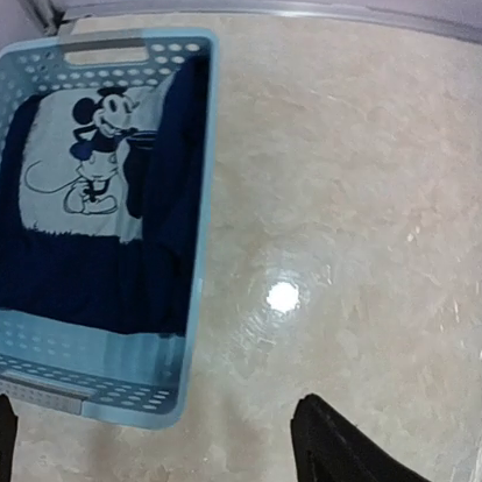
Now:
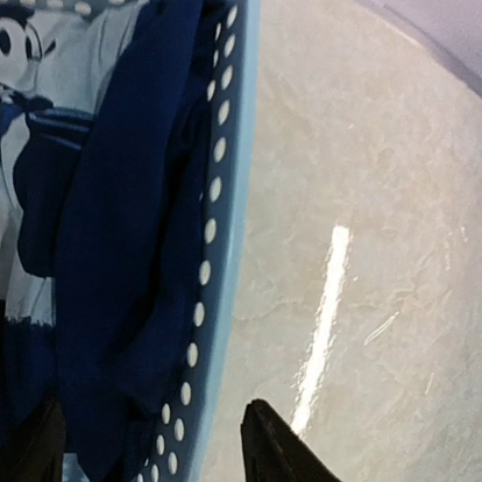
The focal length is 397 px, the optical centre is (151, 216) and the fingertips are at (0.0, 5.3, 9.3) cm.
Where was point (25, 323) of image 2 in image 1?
[130, 242]
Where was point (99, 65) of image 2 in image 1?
[159, 108]
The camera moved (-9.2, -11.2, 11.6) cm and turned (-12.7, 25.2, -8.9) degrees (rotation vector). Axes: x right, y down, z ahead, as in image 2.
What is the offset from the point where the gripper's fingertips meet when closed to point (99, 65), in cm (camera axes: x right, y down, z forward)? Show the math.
In image 1: (159, 108)
Lens distortion: small
With the camera's turn undone = (159, 108) rotated by (12.7, -25.2, 8.9) degrees = (-6, -22)
Disparity in x = -6 - 99 = -105 px
Pixels from centre = -6 - 151 = -157 px
Depth = (focal length * move right - pixels from centre * move ahead) / disparity = (397 * (-9.2) - (-157) * 11.6) / (-105) = (-3652.4 - (-1821.2)) / (-105) = -1831.2 / (-105) = 17.4 cm
Right of the camera ~ -2.4 cm
Down from the camera ~ -7.0 cm
Offset = (right, down, depth) - fingertips = (-2.4, -7.0, 17.4) - (0.0, 5.3, 9.3) = (-2.4, -12.3, 8.1) cm
Between the fingers? no
